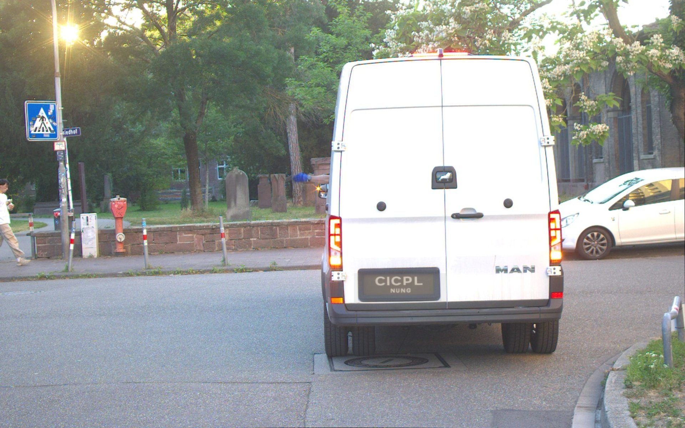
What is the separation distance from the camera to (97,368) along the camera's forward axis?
1046cm

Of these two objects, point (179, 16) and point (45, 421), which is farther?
point (179, 16)

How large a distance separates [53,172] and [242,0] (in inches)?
1117

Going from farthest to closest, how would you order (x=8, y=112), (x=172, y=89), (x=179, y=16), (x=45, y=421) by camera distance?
(x=8, y=112)
(x=179, y=16)
(x=172, y=89)
(x=45, y=421)

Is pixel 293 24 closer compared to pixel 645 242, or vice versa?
pixel 645 242

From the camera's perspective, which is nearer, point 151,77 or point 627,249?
point 627,249

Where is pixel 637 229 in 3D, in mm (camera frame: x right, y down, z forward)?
(5363, 363, 22079)

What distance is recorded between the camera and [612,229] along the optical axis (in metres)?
22.0

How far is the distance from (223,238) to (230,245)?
208 millimetres

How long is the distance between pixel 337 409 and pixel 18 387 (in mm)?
2732

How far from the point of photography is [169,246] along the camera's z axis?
26329 millimetres

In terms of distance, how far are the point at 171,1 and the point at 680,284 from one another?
38558 mm

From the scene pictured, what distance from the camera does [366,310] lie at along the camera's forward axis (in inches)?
384

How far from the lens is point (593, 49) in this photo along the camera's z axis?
73.4ft

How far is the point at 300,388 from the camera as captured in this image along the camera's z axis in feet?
30.8

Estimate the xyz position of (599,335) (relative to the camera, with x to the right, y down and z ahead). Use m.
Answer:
(2.58, 1.24, 12.13)

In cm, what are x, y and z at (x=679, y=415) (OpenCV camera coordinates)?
(209, 126, 755)

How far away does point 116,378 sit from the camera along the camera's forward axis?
9.91 meters

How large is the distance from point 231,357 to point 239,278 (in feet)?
29.2

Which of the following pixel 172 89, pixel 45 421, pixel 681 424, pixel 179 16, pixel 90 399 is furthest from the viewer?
pixel 179 16

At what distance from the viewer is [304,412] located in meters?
8.42

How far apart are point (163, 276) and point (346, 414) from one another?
549 inches

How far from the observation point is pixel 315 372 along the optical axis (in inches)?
399
